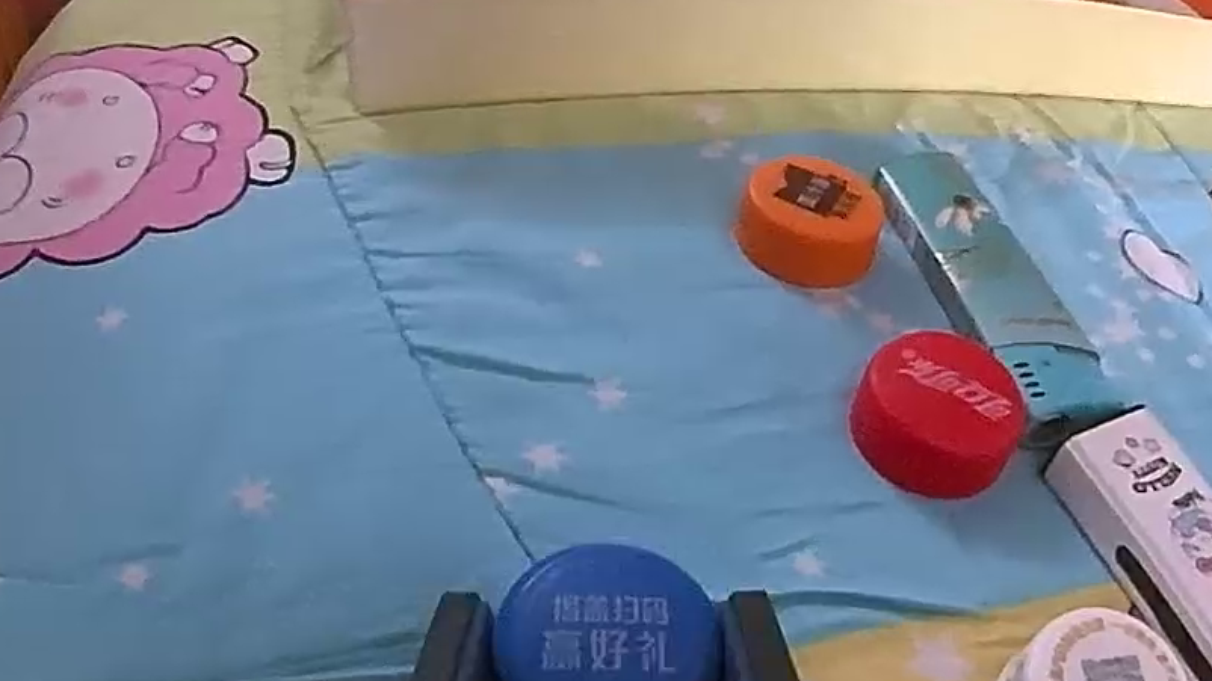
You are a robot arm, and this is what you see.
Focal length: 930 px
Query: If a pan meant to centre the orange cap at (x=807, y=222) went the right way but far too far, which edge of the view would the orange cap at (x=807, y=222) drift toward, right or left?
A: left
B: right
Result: A
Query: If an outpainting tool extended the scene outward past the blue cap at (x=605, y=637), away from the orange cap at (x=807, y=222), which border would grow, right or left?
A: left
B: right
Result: A
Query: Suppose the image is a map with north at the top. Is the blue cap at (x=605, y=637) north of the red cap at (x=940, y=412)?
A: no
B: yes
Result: A
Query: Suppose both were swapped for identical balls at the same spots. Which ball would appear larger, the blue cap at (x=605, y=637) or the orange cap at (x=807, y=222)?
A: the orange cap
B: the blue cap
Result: B
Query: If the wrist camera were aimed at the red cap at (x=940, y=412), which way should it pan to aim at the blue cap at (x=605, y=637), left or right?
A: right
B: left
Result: B
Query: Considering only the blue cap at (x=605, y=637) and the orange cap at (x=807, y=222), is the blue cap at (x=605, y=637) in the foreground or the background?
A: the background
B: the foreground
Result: B
